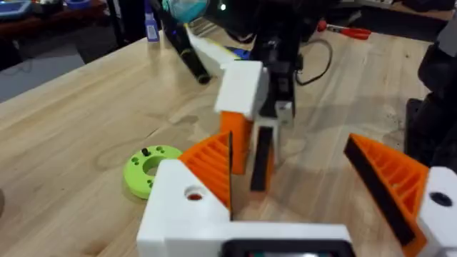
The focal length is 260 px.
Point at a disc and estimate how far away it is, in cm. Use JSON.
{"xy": [148, 169], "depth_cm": 38.0}
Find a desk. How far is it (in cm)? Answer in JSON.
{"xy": [85, 122], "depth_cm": 47.2}
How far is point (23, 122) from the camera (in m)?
0.470
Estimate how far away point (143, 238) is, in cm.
9.1
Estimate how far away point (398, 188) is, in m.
0.120
